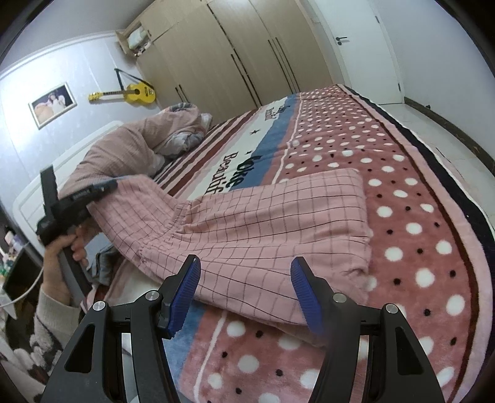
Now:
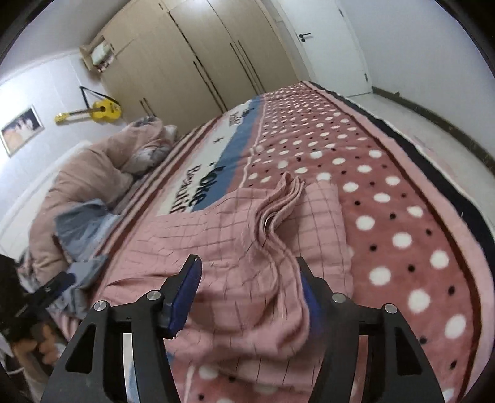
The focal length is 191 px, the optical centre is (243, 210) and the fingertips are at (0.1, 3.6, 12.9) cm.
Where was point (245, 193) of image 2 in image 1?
[282, 179]
